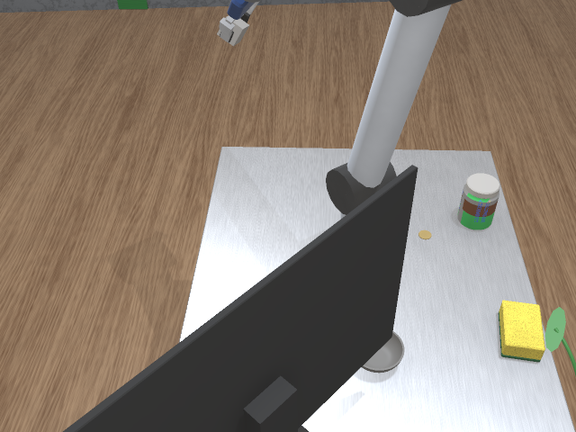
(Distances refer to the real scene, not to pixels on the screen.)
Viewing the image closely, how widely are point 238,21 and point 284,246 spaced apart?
47.1 cm

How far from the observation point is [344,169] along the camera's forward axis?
41.72 inches

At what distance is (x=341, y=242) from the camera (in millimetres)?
642

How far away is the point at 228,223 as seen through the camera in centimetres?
127.0

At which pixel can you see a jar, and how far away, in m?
(479, 202), 1.188 m

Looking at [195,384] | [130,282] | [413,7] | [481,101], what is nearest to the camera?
[195,384]

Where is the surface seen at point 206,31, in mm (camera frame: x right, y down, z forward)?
(-419, -952, 3245)

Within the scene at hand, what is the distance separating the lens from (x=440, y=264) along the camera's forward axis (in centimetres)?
117.8

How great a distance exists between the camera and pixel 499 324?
1.07m

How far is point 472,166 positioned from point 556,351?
70.7 centimetres

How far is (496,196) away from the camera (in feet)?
3.91

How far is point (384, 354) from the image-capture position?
1029 mm

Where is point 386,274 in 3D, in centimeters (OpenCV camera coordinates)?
(12.1, 7.2, 77.4)

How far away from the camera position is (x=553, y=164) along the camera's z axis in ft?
7.82

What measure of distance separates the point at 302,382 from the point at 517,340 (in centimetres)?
43.7

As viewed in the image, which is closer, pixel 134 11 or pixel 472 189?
pixel 472 189

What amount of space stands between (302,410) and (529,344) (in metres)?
0.43

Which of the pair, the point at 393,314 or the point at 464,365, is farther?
the point at 464,365
